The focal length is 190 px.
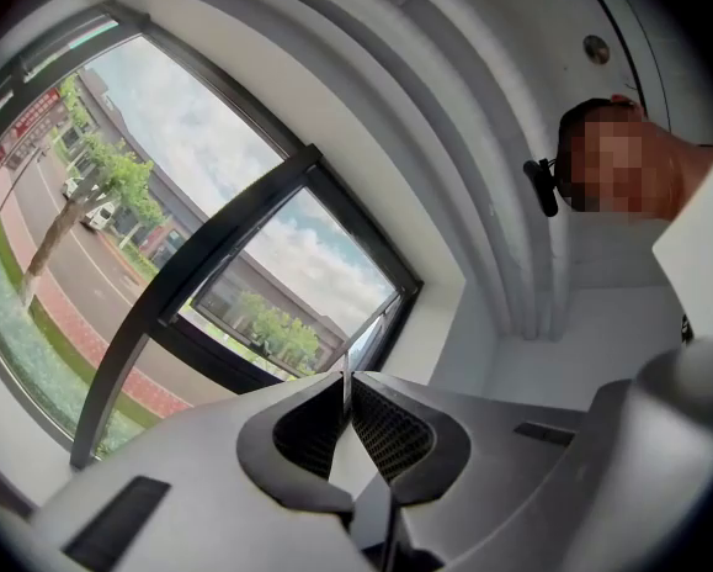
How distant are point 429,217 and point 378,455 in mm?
761

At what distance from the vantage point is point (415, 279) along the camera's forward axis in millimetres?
1061

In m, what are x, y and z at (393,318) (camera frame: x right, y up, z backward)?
(0.199, -0.175, -0.983)

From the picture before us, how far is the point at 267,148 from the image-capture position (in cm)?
64.1

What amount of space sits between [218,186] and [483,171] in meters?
1.032

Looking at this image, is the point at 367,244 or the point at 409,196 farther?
the point at 367,244

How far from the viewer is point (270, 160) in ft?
2.136

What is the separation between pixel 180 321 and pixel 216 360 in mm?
172

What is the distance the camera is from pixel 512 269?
34.59 inches

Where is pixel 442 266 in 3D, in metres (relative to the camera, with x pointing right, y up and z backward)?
(0.425, 0.093, -0.873)

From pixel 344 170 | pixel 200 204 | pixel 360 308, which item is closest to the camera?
pixel 200 204

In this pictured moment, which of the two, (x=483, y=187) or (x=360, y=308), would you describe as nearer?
(x=483, y=187)

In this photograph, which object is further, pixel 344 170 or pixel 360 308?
pixel 360 308

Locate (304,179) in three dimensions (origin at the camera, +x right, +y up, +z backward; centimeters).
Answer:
(-20.7, 43.6, -67.8)

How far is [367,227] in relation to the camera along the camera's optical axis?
2.735 feet

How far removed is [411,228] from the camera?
0.784 m

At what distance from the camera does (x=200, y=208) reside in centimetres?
52.2

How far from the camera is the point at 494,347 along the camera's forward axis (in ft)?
4.352

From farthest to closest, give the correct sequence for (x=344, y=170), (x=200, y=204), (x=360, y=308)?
(x=360, y=308), (x=344, y=170), (x=200, y=204)

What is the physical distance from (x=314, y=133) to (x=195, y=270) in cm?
66.7

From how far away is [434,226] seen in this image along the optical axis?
0.711 meters

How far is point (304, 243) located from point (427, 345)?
0.729m

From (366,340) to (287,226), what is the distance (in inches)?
29.65
